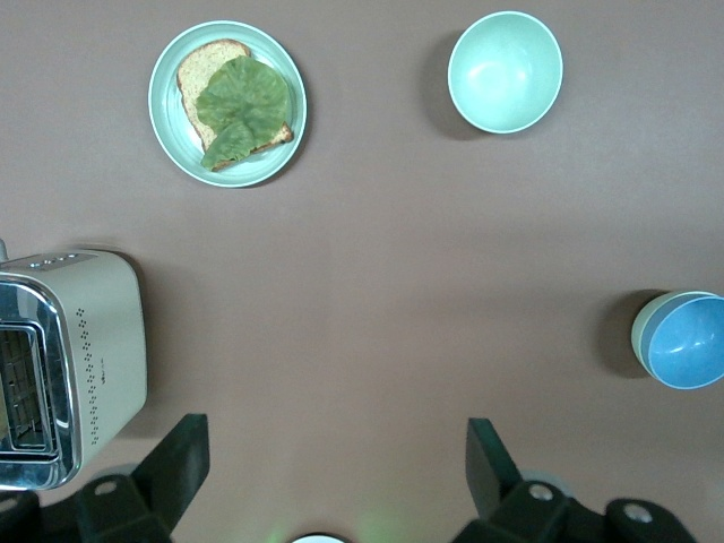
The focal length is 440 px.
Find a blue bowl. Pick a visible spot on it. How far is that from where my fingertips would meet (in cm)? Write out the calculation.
Where the fingertips would meet: pixel (338, 442), depth: about 16.4 cm
Blue bowl: pixel (680, 350), depth: about 62.2 cm
Forward = object depth - fingertip depth = 62.2 - 16.4 = 45.8 cm
Right of the fingertips: about 46.1 cm
Down from the fingertips: about 4.3 cm
Straight-line distance = sqrt(forward^2 + right^2 + down^2) = sqrt(45.8^2 + 46.1^2 + 4.3^2) = 65.1 cm
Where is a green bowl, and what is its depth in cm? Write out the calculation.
Pixel: (506, 61)
Opposite edges: (448, 72), (562, 72)
Span in the image = 562 - 448 = 114 px
True span: about 13.6 cm
Distance = focal length * true span / span in the image = 440 * 13.6 / 114 = 52.5 cm
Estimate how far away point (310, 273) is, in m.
0.618
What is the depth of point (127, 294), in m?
0.578
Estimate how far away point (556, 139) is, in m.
0.579
